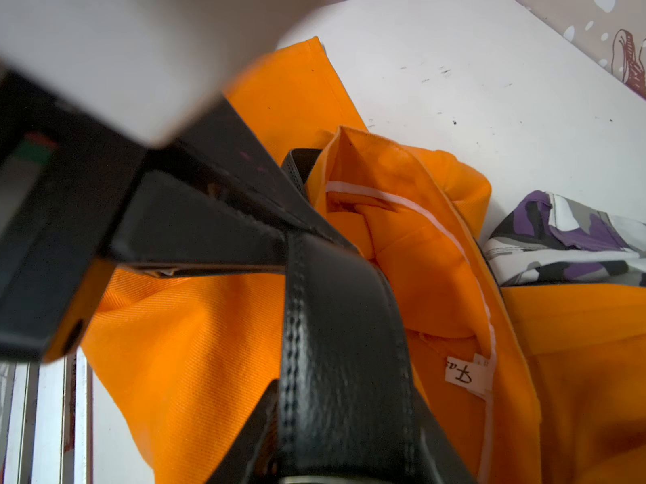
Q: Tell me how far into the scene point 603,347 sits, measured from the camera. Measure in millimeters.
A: It's roughly 152 mm from the lens.
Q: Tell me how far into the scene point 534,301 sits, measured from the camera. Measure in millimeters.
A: It's roughly 179 mm from the lens.
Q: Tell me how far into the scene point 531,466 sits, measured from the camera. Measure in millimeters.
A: It's roughly 142 mm from the lens.
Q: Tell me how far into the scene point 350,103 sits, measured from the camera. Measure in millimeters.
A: It's roughly 369 mm from the lens.
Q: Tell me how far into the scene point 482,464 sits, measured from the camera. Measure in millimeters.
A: It's roughly 167 mm from the lens.
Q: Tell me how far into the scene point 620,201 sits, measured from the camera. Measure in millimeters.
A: It's roughly 279 mm from the lens.
